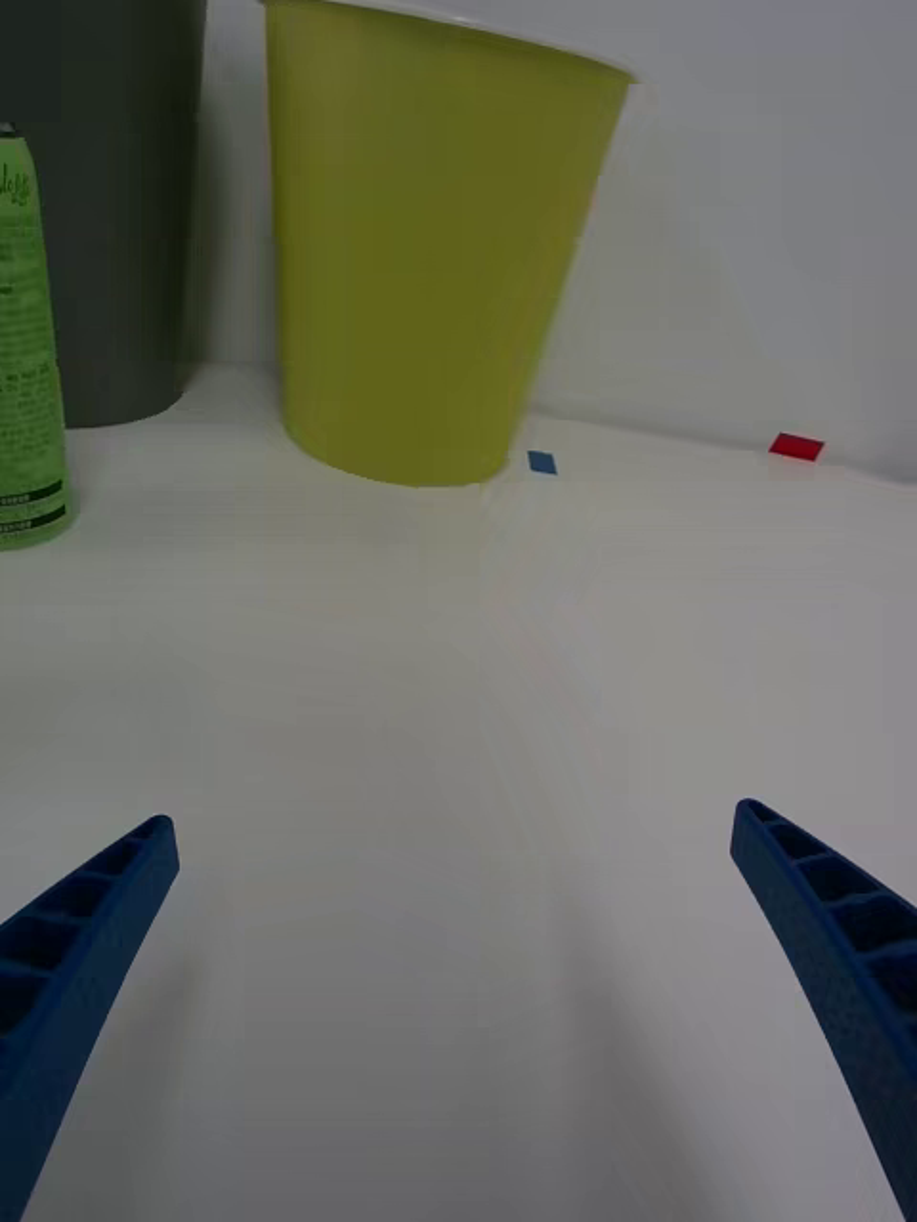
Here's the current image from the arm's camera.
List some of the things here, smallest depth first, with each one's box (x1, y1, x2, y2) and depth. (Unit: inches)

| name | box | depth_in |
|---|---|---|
| dark gray bin | [0, 0, 206, 426] | 14.1 |
| yellow bucket | [266, 0, 630, 485] | 14.1 |
| blue square sticker | [529, 451, 558, 475] | 21.0 |
| red square sticker | [770, 433, 825, 462] | 25.4 |

